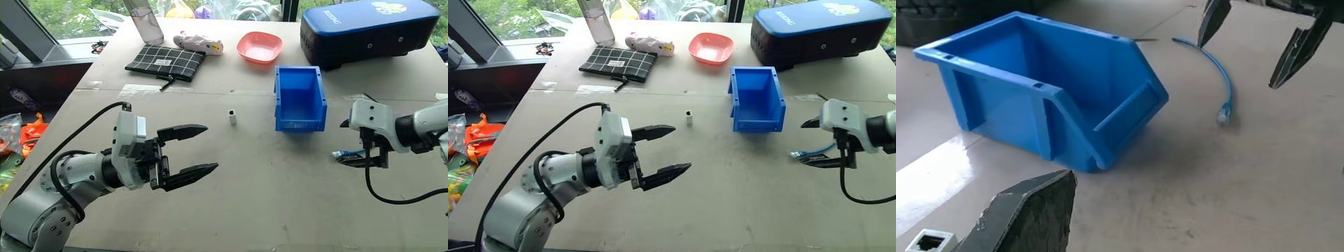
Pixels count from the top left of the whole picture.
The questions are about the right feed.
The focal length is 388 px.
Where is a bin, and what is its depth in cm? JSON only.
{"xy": [1041, 93], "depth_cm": 26.3}
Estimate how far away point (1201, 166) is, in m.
0.345
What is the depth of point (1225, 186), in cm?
32.9
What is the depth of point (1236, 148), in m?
0.369
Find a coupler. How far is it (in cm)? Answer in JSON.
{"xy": [926, 243], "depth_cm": 21.1}
